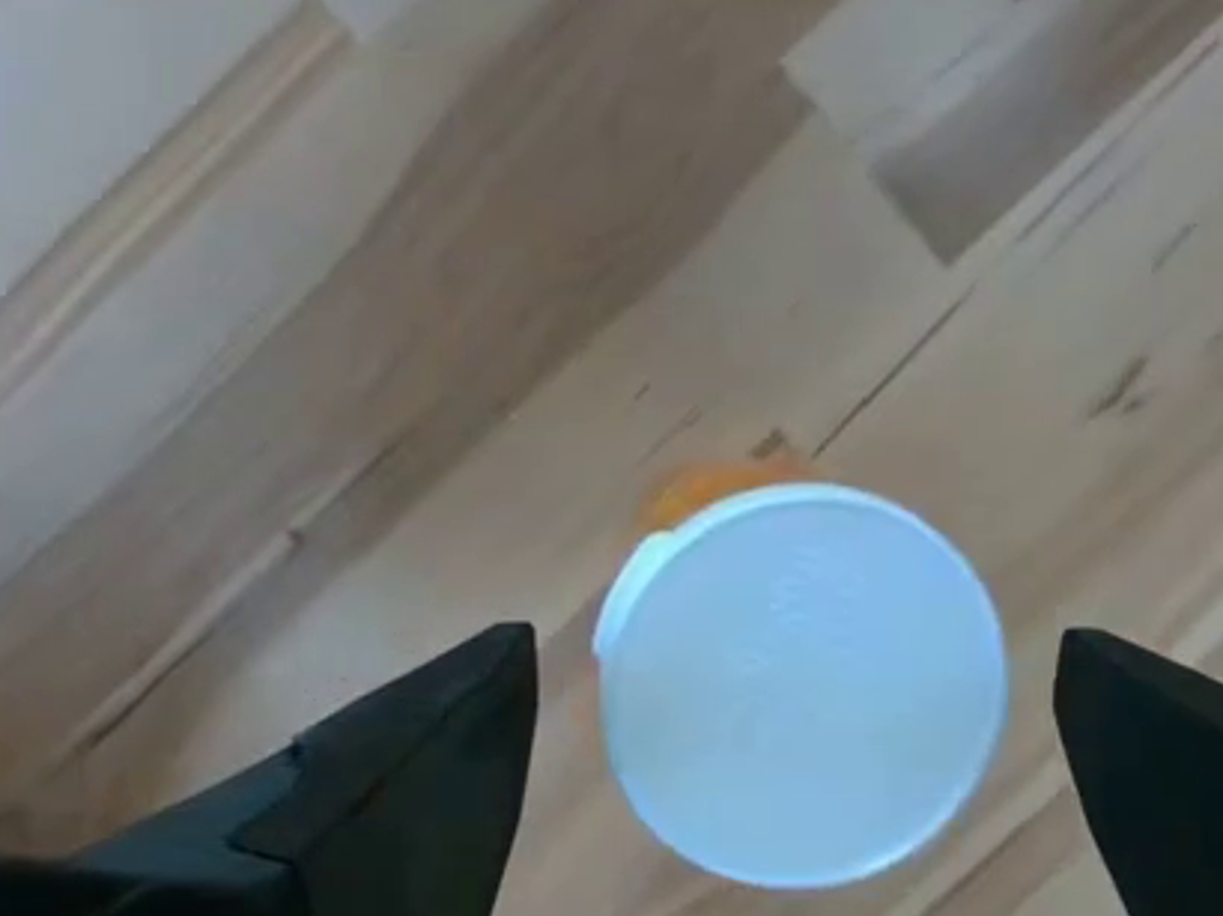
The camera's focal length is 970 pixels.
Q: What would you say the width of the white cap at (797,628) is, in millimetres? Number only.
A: 48
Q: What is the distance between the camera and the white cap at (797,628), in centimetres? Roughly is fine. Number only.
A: 11
